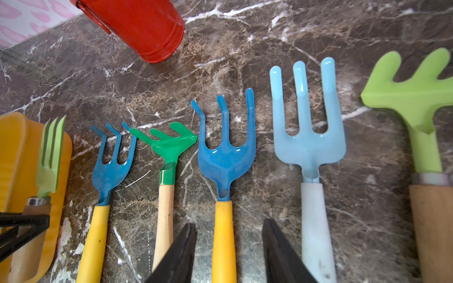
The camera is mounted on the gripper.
(1) Are you pointing at the blue fork at (224, 157) closely enough that the miss is under 0.02 metres? (yes/no)
Solution: Yes
(2) In the approach direction, what's the distance between the fingertips and the blue fork at (224, 157) (meters)? Just the number.
Solution: 0.093
